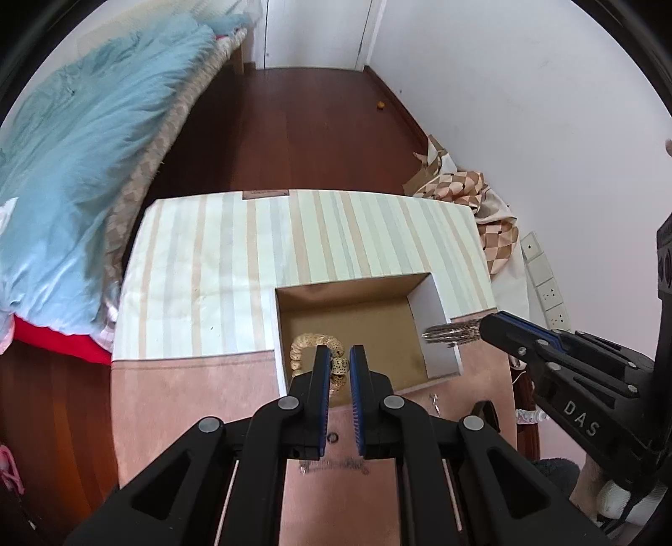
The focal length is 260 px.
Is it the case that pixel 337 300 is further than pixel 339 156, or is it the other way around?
pixel 339 156

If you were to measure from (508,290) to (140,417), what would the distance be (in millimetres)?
955

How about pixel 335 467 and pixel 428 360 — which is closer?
pixel 335 467

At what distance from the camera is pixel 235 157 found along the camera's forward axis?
1014 mm

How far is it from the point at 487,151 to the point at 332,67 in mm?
1750

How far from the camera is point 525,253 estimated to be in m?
0.72

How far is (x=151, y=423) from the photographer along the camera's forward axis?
8.56 inches

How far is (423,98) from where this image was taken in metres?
1.11

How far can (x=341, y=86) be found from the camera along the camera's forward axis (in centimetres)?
149.9

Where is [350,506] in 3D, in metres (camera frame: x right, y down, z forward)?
(0.015, 0.259, 0.218)

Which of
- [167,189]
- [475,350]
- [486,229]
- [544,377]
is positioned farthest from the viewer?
[167,189]

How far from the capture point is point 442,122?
3.369 feet

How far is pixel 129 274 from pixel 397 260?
1.308 feet

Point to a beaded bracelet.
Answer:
(309, 341)

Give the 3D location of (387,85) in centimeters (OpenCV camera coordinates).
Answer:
(36.7, -148.9, 146.9)

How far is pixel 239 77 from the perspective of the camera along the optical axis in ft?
4.70

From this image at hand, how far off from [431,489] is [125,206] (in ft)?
1.84

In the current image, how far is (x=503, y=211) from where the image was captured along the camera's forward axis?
2.241ft
